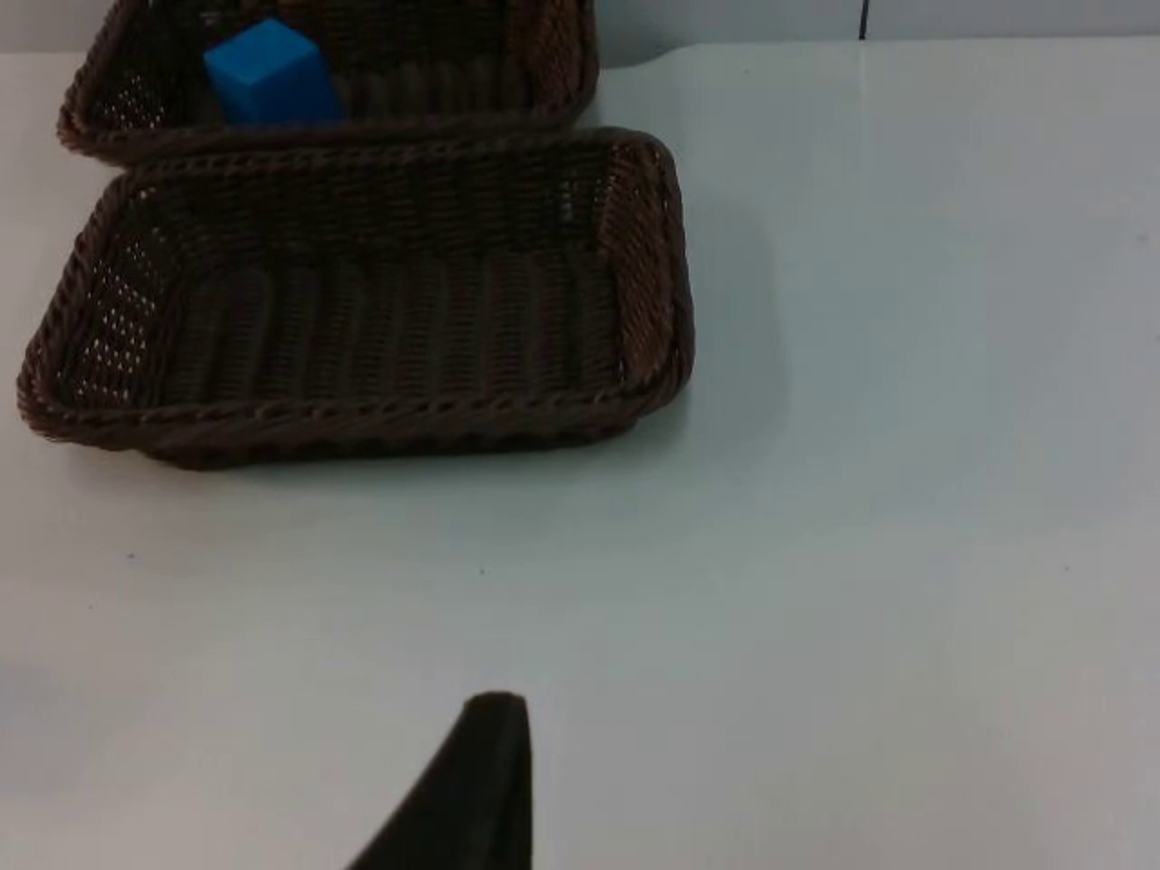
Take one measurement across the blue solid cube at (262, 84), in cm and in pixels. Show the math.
Real size ~ 6.3 cm
Endpoints: (221, 99), (325, 62)
Size in pixels = sqrt((325 - 221)**2 + (99 - 62)**2) = 110 px
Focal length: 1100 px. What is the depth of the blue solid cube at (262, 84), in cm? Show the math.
Distance from the camera = focal length * real size / size in pixels = 1100 * 6.3 / 110 = 63.0 cm
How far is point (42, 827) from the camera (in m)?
0.41
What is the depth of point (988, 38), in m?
0.70
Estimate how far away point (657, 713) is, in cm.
42.0
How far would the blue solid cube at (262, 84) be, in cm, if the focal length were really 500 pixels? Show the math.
Distance from the camera = focal length * real size / size in pixels = 500 * 6.3 / 110 = 28.6 cm
